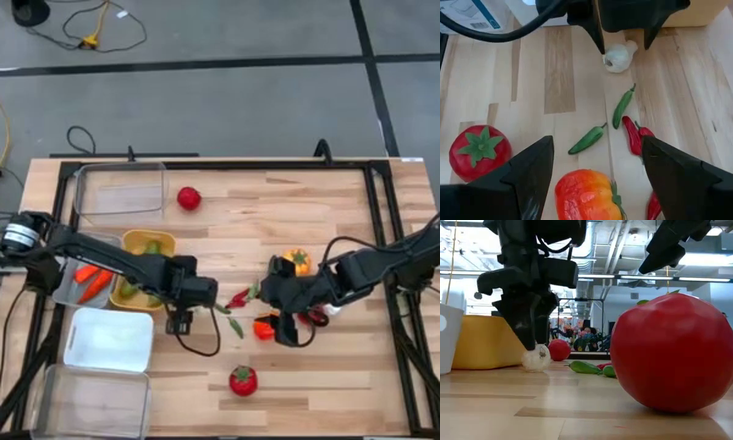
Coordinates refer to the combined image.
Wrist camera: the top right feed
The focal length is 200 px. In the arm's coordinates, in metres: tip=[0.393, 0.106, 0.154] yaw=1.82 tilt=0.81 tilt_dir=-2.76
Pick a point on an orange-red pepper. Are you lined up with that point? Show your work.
Orange-red pepper: at (586, 195)
Where the gripper would land if it went straight down: (605, 173)
Gap right in the image ≈ -0.017 m
Gap up in the image ≈ -0.022 m
Image right, in the arm's axes = (cos(yaw), sin(yaw)) = (cos(1.82), sin(1.82)) = (-0.247, 0.969)
Image up, in the arm's axes = (-sin(yaw), cos(yaw)) = (-0.969, -0.247)
Move = gap right × image right + gap up × image up = -0.017 × (-0.247, 0.969) + (-0.022) × (-0.969, -0.247) = (0.026, -0.011) m
Target = tip + move = (0.393, 0.106) + (0.026, -0.011) = (0.419, 0.095) m
Length of the move = √(0.026² + (-0.011)²) = 0.028 m
Lined up (within 0.02 m)? 0.028 ≥ 0.02, so no
